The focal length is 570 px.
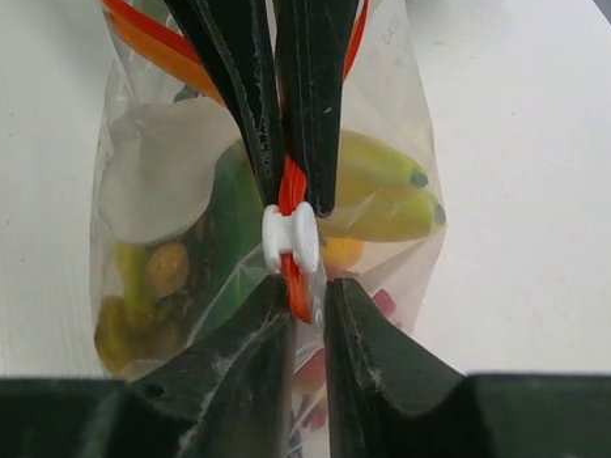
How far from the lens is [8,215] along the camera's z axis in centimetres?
36.3

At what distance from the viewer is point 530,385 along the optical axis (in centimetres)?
3.5

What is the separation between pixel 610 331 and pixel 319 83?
16.13 inches

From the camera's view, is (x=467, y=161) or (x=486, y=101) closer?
(x=467, y=161)

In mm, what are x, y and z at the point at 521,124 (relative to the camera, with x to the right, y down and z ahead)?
(208, -100, 537)

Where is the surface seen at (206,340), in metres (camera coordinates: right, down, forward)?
(-0.018, 0.020, 0.102)

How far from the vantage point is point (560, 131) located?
548 mm

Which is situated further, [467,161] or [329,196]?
[467,161]

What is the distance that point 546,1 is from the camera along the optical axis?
663mm

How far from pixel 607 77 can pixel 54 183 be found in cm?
57.6

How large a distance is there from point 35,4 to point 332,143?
16.82 inches

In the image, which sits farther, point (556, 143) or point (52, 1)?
point (556, 143)

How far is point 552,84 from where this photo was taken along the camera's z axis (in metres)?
0.583

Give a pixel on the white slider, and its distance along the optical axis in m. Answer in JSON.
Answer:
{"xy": [292, 236], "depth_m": 0.126}

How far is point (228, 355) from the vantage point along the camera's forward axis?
93 mm

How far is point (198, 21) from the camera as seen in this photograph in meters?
0.124

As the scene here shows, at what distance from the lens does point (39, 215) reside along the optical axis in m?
0.368

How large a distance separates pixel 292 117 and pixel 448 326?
1.018ft
